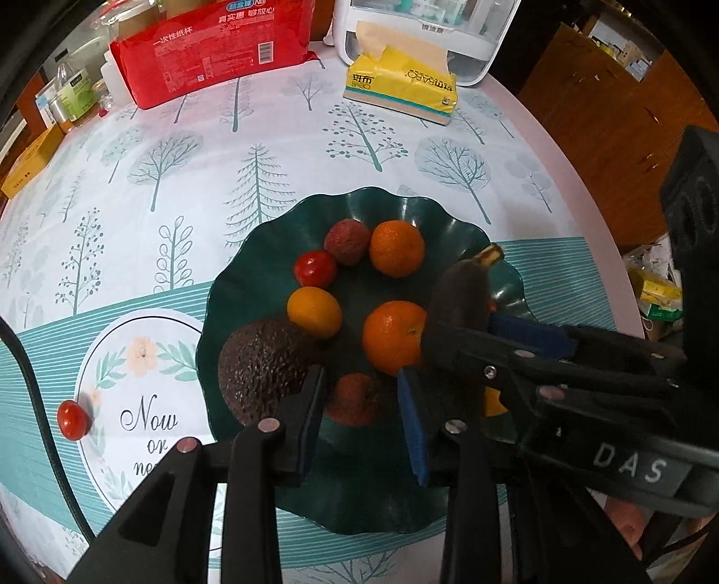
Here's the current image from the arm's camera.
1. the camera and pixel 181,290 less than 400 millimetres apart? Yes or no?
Yes.
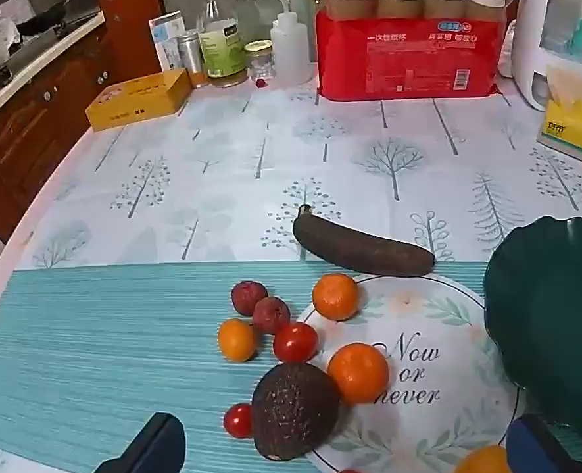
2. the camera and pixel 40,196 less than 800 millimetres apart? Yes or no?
Yes.
